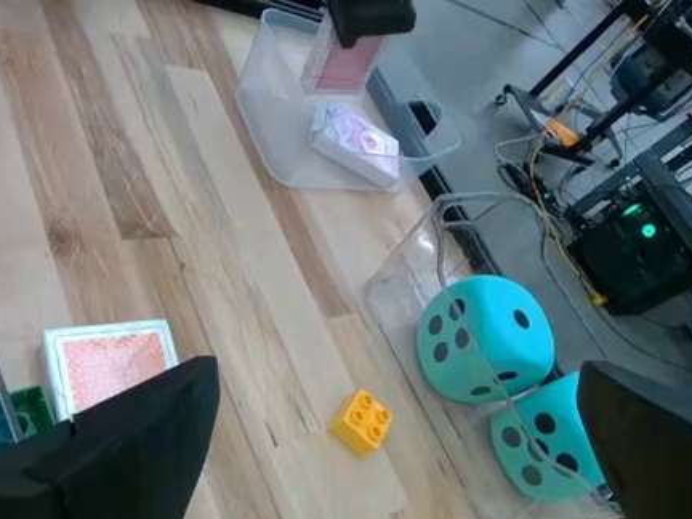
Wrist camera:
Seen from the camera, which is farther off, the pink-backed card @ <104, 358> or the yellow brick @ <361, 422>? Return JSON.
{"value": "yellow brick"}

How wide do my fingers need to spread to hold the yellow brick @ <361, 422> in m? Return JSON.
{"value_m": 0.036}

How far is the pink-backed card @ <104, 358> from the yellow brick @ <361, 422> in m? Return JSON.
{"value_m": 0.165}

